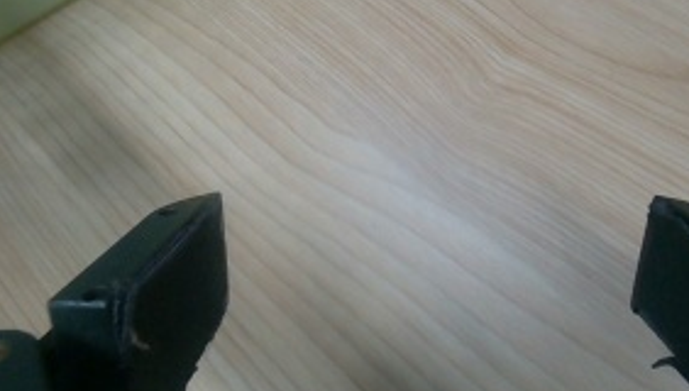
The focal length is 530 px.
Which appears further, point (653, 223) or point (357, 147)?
point (357, 147)

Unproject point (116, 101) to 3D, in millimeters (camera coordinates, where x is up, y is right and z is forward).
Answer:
(35, -84, 202)

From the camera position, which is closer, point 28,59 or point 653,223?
point 653,223

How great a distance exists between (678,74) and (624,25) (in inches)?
1.09

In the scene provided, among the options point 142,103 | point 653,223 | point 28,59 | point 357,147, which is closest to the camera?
point 653,223

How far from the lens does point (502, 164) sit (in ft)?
0.542

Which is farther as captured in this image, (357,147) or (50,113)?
(50,113)

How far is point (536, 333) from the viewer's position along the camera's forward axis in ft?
0.449

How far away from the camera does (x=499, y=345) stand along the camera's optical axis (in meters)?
0.137

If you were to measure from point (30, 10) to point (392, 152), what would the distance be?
0.166 metres

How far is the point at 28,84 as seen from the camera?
213mm

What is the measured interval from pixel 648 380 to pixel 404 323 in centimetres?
6.3

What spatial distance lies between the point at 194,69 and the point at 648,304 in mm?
173

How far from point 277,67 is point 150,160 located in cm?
5.6

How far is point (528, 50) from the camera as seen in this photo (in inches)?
7.42

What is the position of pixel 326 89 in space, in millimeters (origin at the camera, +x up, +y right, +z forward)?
(38, -6, 191)

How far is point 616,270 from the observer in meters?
0.142

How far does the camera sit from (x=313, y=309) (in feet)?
0.491

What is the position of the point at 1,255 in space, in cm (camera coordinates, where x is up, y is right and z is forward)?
(-1.9, -10.8, 17.4)

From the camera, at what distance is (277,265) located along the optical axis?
0.520 feet

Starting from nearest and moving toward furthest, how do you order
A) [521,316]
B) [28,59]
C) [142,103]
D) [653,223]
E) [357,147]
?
[653,223] < [521,316] < [357,147] < [142,103] < [28,59]

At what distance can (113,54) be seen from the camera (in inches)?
8.48

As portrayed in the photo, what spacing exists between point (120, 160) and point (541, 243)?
141mm
